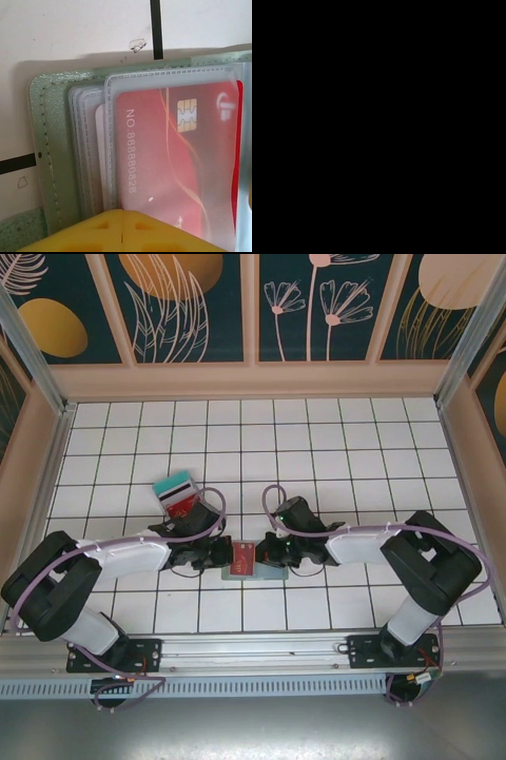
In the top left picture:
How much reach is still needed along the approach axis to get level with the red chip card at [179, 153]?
Looks like 16 millimetres.
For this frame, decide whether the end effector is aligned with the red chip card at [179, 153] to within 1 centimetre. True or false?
False.
